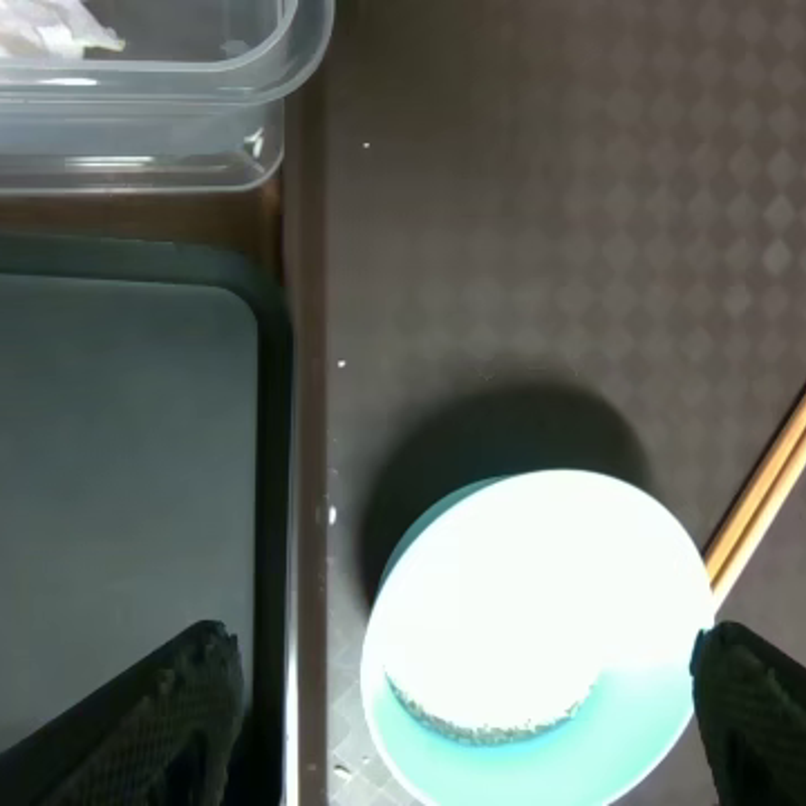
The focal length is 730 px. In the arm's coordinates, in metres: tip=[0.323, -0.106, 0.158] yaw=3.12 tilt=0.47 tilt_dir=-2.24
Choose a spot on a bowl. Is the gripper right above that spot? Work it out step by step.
Bowl: pixel (525, 585)
Where the gripper would land: (321, 463)
Offset right in the picture ≈ 0.074 m
Offset up in the picture ≈ -0.047 m
Picture right, in the arm's axes = (cos(yaw), sin(yaw)) = (cos(3.12), sin(3.12)) = (-1.000, 0.022)
Picture up, in the arm's axes = (-sin(yaw), cos(yaw)) = (-0.022, -1.000)
Move = offset right * picture right + offset up * picture up = 0.074 * (-1.000, 0.022) + (-0.047) * (-0.022, -1.000) = (-0.073, 0.049) m
Target = tip + move = (0.323, -0.106) + (-0.073, 0.049) = (0.250, -0.057) m
Distance to move = sqrt((-0.073)^2 + 0.049^2) = 0.088 m
Lined up (within 0.02 m)? 0.088 >= 0.02, so no
